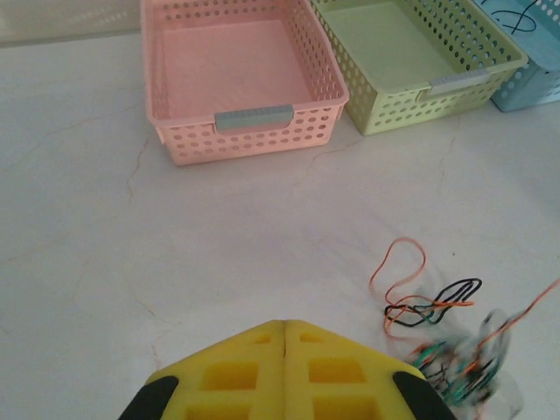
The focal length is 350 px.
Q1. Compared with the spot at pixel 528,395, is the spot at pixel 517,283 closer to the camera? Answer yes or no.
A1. No

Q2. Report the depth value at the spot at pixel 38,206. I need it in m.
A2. In camera coordinates, the spot at pixel 38,206 has a depth of 0.375 m.

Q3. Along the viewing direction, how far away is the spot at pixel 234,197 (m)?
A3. Looking through the camera, the spot at pixel 234,197 is about 0.391 m away.

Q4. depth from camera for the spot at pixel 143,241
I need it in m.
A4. In camera coordinates, the spot at pixel 143,241 has a depth of 0.360 m.

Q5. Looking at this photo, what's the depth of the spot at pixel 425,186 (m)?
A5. The range from the camera to the spot at pixel 425,186 is 0.409 m.

